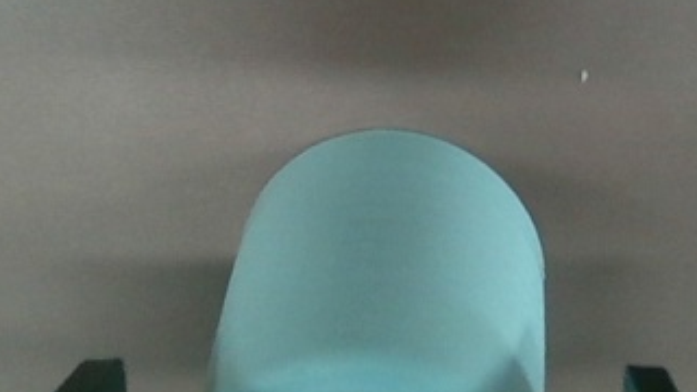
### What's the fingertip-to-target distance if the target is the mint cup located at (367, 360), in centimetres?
About 5.1 cm.

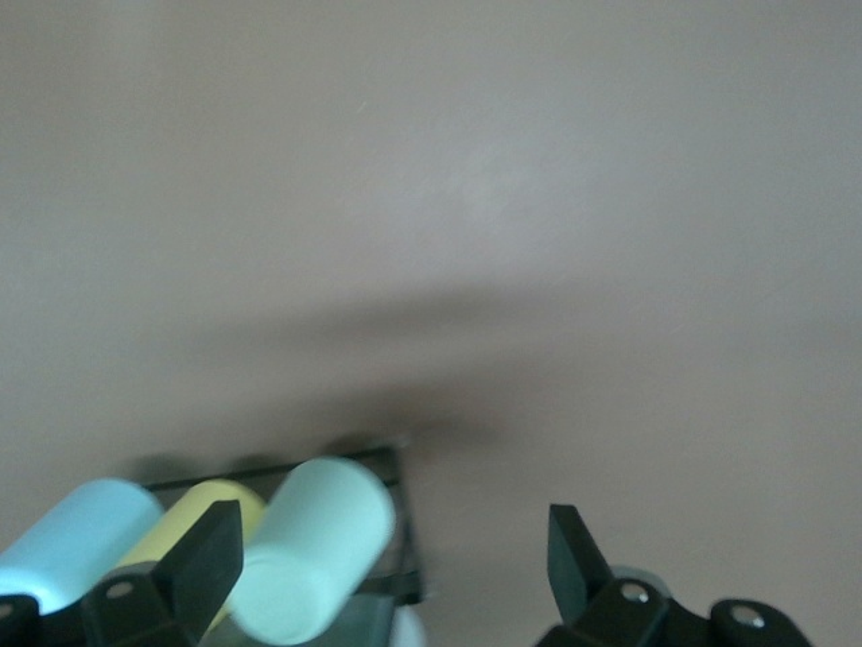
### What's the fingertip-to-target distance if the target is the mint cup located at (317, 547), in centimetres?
About 12.4 cm.

